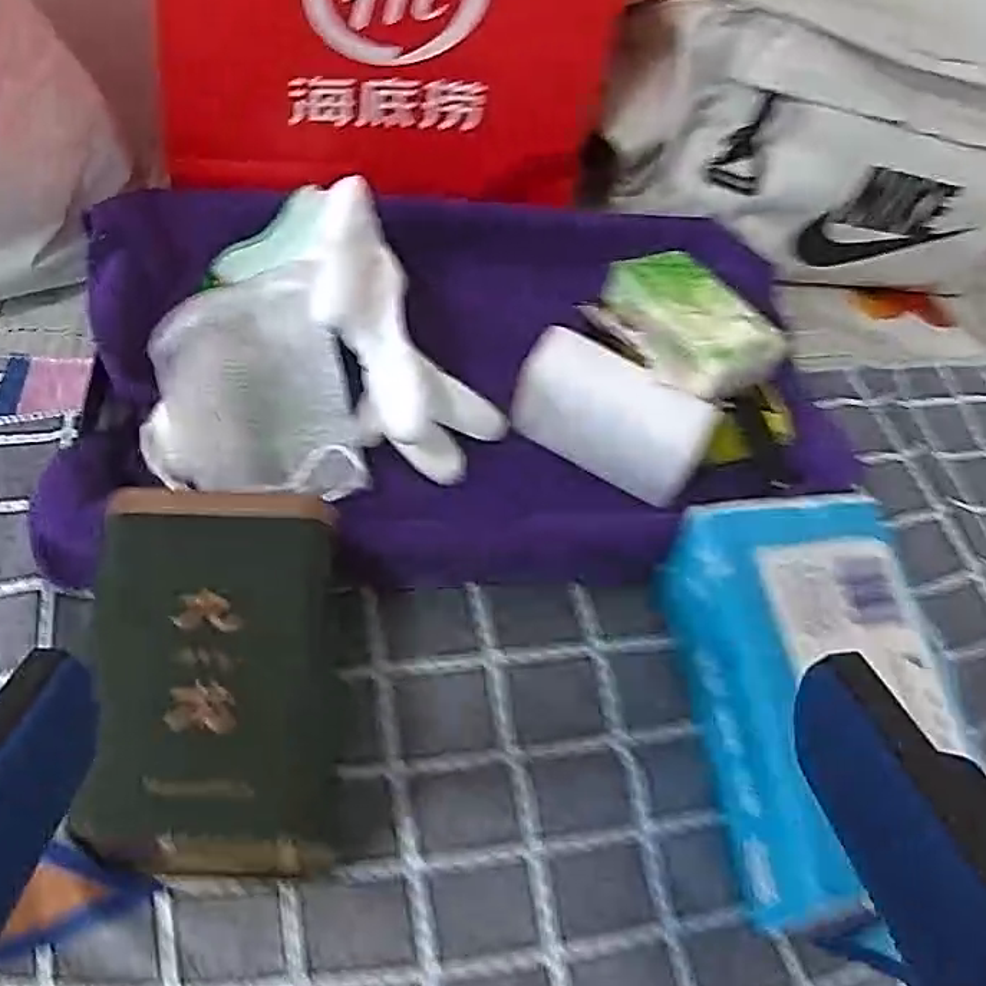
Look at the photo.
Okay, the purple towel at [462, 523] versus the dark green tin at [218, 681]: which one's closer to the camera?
The dark green tin.
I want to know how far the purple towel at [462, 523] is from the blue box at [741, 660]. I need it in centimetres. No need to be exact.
About 12 cm apart.
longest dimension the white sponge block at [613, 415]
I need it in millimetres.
Maybe 86 mm.
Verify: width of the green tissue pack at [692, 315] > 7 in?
No
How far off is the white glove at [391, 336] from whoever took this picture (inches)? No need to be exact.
Looks like 14 in.
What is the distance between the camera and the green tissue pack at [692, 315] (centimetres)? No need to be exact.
The depth is 39 cm.
